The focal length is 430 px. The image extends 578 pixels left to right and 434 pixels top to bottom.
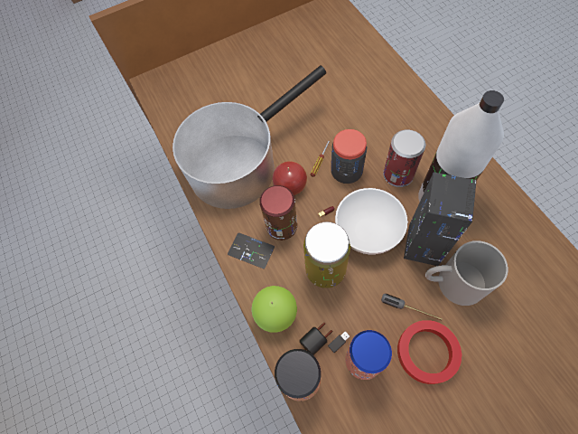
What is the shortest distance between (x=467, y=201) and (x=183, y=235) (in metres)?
1.321

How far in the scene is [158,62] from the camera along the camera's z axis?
3.652ft

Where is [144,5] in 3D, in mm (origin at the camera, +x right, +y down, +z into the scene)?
(-331, -482, 972)

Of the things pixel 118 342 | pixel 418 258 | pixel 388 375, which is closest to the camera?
pixel 388 375

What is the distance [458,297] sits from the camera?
0.780m

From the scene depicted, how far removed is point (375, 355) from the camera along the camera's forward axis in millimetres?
662

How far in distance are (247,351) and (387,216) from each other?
0.909 meters

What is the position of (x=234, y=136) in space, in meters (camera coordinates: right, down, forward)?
(-0.129, -0.191, 1.005)

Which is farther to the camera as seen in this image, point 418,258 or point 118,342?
point 118,342

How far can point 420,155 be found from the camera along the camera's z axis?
2.690 ft

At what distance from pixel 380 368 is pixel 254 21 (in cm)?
94.1

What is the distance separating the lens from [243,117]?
0.937 metres

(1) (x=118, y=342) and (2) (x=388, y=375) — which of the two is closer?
(2) (x=388, y=375)

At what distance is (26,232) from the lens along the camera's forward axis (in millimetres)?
1825

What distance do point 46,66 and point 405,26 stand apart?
1891mm

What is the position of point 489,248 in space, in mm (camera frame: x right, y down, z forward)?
(354, 55, 750)

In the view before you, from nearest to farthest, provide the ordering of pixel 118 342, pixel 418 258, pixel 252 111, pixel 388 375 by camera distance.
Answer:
pixel 388 375
pixel 418 258
pixel 252 111
pixel 118 342

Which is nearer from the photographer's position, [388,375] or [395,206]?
[388,375]

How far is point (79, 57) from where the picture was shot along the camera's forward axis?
88.96 inches

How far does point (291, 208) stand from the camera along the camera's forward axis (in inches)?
30.90

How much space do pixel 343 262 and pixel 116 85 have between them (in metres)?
1.879

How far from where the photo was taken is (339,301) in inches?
32.49

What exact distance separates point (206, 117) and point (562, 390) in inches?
33.64
